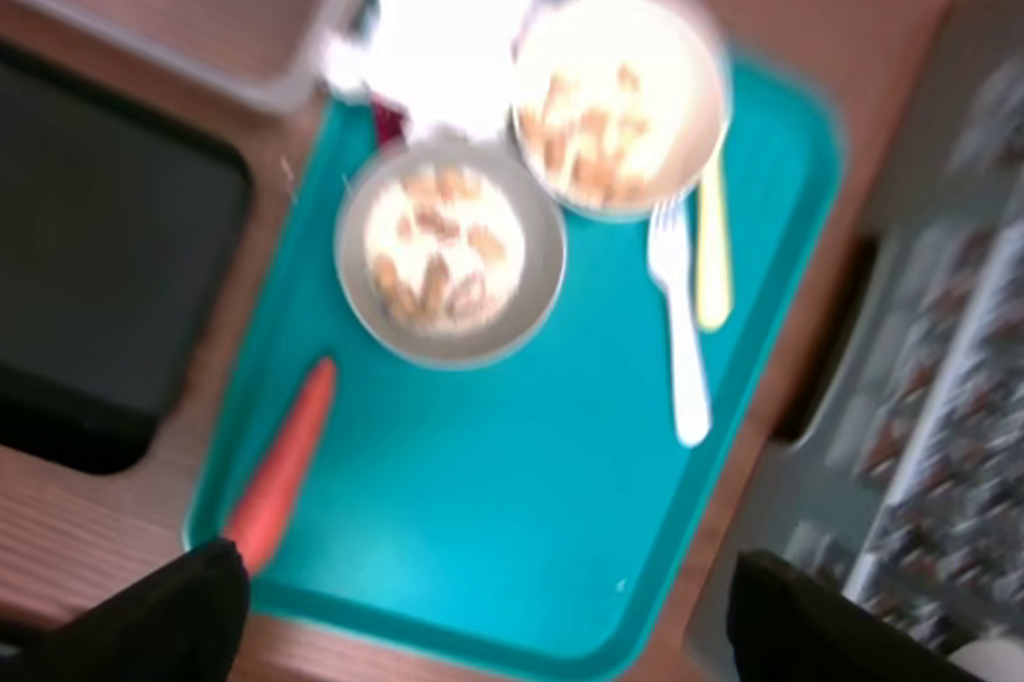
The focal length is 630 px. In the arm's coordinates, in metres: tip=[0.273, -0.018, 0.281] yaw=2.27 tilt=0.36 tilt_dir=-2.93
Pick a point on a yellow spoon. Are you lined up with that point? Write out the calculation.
Yellow spoon: pixel (714, 282)
Spot straight below the gripper: (404, 349)
Gap right in the picture: about 0.194 m
Gap up in the picture: about 0.037 m
Picture right, in the arm's axes = (cos(yaw), sin(yaw)) = (cos(2.27), sin(2.27)) = (-0.644, 0.765)
Picture up, in the arm's axes = (-sin(yaw), cos(yaw)) = (-0.765, -0.644)
Move = gap right * picture right + gap up * picture up = 0.194 * (-0.644, 0.765) + 0.037 * (-0.765, -0.644) = (-0.153, 0.125) m
New position = tip + move = (0.273, -0.018) + (-0.153, 0.125) = (0.120, 0.107) m
Length of the move = sqrt((-0.153)^2 + 0.125^2) = 0.198 m
Lined up (within 0.02 m)? 0.198 >= 0.02, so no
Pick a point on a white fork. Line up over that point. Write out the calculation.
White fork: pixel (671, 220)
Spot straight below the gripper: (404, 349)
Gap right in the picture: about 0.165 m
Gap up in the picture: about 0.075 m
Picture right, in the arm's axes = (cos(yaw), sin(yaw)) = (cos(2.27), sin(2.27)) = (-0.644, 0.765)
Picture up, in the arm's axes = (-sin(yaw), cos(yaw)) = (-0.765, -0.644)
Move = gap right * picture right + gap up * picture up = 0.165 * (-0.644, 0.765) + 0.075 * (-0.765, -0.644) = (-0.164, 0.078) m
New position = tip + move = (0.273, -0.018) + (-0.164, 0.078) = (0.109, 0.060) m
Length of the move = sqrt((-0.164)^2 + 0.078^2) = 0.182 m
Lined up before the move (within 0.02 m)? 0.182 >= 0.02, so no
